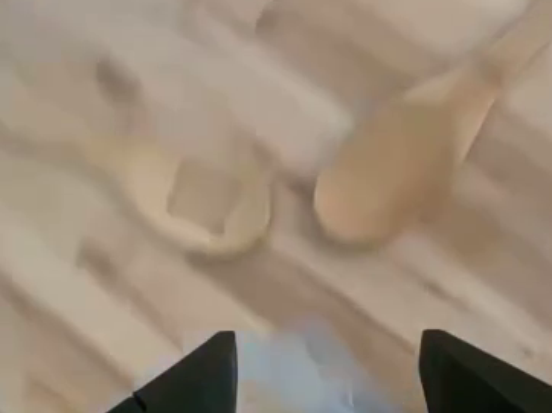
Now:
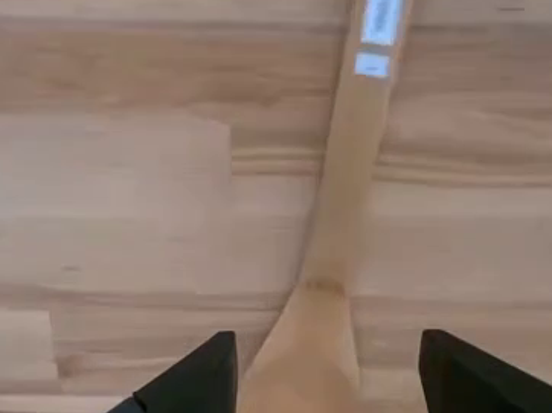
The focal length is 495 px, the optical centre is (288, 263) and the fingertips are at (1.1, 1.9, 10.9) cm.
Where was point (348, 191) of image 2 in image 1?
[548, 21]
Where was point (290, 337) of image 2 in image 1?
[441, 94]
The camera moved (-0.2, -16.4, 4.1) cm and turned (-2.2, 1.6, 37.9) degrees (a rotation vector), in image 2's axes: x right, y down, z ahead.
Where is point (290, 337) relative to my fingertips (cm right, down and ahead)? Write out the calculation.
Same point in image 1: (441, 94)
Lens distortion: small
Corrected for the turn = (441, 94) rotated by (2.2, -1.6, -37.9) degrees = (286, 20)
Parallax in y = 20 - 337 = -317 px
Pixels from centre = 20 - 263 = -243 px
Depth = (focal length · move down - pixels from centre · move ahead) / parallax = (495 · (-16.4) - (-243) · 4.1) / (-317) = (-8118 - (-996.3)) / (-317) = -7121.7 / (-317) = 22.5 cm
Right of the camera = (x - centre x) · depth / focal length = (290 - 288) · 22.5 / 495 = 0.1 cm
Down from the camera = (y - centre y) · depth / focal length = (337 - 263) · 22.5 / 495 = 3.4 cm
From the fingertips = (right, down, depth) - fingertips = (0.1, 3.4, 22.5) - (1.1, 1.9, 10.9) = (-1.0, 1.5, 11.6) cm
Between the fingers? no
